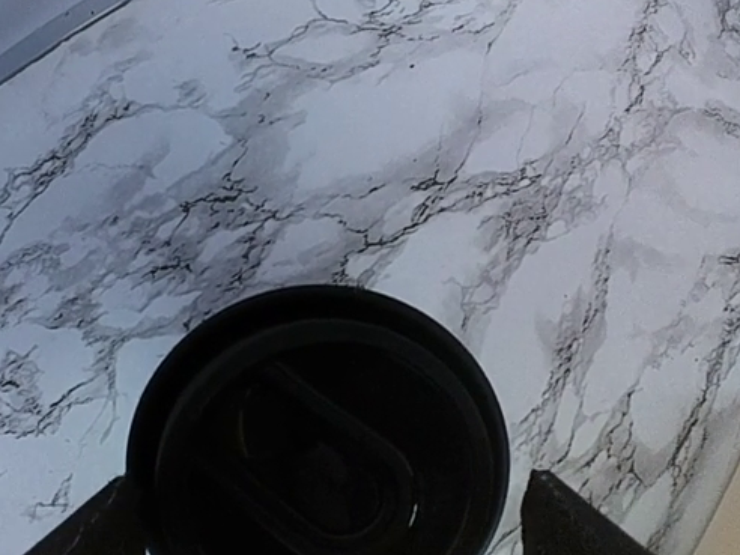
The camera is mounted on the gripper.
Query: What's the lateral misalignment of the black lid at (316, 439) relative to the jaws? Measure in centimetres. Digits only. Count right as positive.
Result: -0.3
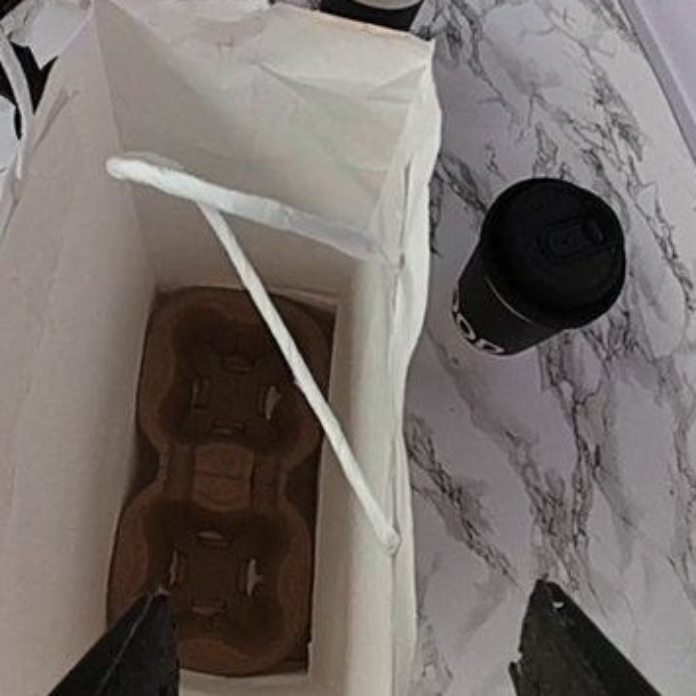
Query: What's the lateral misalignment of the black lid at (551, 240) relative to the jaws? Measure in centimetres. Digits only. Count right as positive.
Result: 11.4
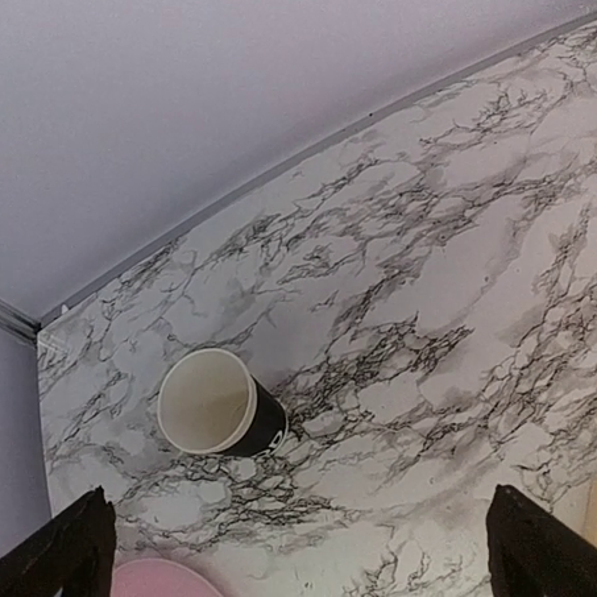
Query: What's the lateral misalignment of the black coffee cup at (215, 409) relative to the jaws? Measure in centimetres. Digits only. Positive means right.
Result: -6.5
